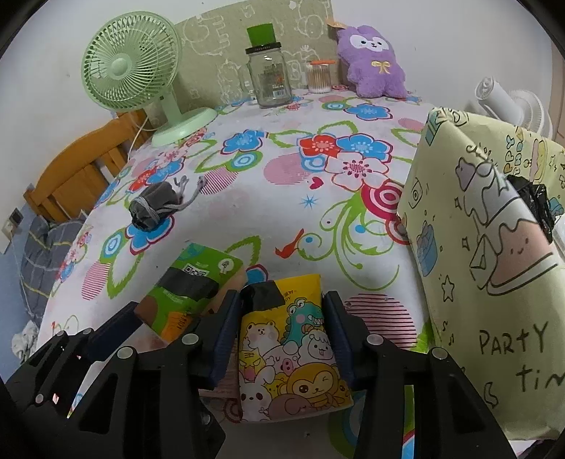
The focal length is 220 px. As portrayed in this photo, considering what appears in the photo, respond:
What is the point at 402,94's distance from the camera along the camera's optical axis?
36.8cm

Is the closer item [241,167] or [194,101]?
[241,167]

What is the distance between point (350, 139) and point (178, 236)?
237 mm

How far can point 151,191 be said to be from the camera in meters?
0.213

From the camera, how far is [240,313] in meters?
0.106

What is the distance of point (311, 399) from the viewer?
7.2cm

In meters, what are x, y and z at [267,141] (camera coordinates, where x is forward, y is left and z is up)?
(0.301, 0.022, 0.125)

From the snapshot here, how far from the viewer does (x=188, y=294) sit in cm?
12.4

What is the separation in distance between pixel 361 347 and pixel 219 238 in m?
0.154

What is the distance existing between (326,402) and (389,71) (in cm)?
52.7

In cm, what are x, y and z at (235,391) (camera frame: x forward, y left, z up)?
(10.1, 2.7, -9.2)

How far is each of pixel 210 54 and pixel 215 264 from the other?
22.14 inches

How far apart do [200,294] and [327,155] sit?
8.03 inches

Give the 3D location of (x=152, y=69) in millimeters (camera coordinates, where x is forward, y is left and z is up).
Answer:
(269, 228, 287)

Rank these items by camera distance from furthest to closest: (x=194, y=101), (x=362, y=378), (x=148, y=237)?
(x=194, y=101), (x=148, y=237), (x=362, y=378)

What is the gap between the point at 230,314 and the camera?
0.305ft

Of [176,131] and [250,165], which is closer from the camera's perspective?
[250,165]

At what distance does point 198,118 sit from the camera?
1.401 ft

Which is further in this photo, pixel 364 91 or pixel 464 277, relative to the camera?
pixel 364 91

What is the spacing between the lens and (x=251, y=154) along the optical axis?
285mm

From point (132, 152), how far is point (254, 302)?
731mm

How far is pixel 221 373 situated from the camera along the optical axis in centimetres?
6.8

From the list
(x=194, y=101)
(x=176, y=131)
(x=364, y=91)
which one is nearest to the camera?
(x=364, y=91)
